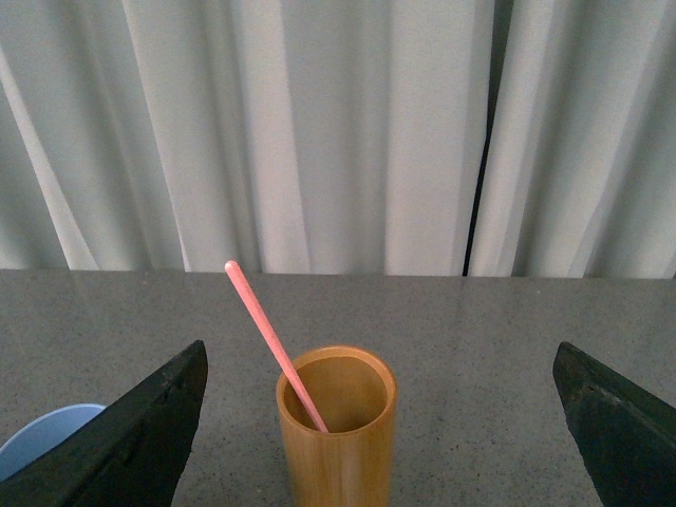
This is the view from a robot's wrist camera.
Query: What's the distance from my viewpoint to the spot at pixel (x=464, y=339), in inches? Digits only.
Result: 20.2
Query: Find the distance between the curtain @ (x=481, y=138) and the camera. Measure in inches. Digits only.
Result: 21.5
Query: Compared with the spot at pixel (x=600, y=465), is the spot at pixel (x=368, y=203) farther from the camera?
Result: yes
